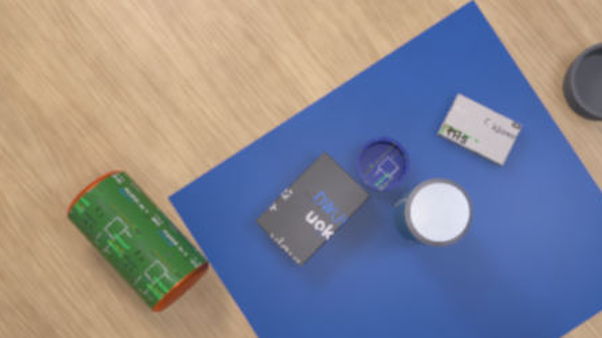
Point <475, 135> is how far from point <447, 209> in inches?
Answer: 5.8 inches
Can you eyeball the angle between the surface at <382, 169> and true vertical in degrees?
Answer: 90°
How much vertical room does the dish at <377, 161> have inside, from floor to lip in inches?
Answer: 0.5 inches
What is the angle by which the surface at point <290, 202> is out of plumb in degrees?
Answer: 90°
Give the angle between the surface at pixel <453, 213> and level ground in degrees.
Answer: 0°
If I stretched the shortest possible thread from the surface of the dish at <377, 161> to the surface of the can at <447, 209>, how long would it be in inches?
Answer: 0.4 inches
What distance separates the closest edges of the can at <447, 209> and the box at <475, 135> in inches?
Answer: 2.0 inches
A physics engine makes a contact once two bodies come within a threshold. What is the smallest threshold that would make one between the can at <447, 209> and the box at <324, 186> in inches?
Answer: 1.0 inches
